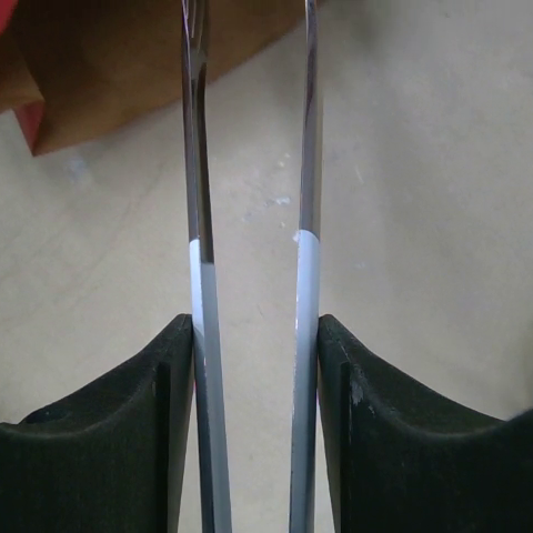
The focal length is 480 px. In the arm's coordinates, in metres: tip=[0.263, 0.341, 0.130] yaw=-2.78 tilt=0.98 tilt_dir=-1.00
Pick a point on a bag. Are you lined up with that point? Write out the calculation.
Bag: pixel (70, 61)
Where the gripper would land if lowered vertically: (322, 312)
Gap right in the image ≈ -0.145 m
Gap up in the image ≈ 0.150 m
Image right, in the arm's axes = (cos(yaw), sin(yaw)) = (cos(-2.78), sin(-2.78)) = (-0.935, -0.354)
Image up, in the arm's axes = (-sin(yaw), cos(yaw)) = (0.354, -0.935)
Move = gap right × image right + gap up × image up = -0.145 × (-0.935, -0.354) + 0.150 × (0.354, -0.935) = (0.189, -0.089) m
Target = tip + move = (0.263, 0.341) + (0.189, -0.089) = (0.452, 0.252) m
Length of the move = √(0.189² + (-0.089)²) = 0.209 m
Lined up (within 0.02 m)? 0.209 ≥ 0.02, so no
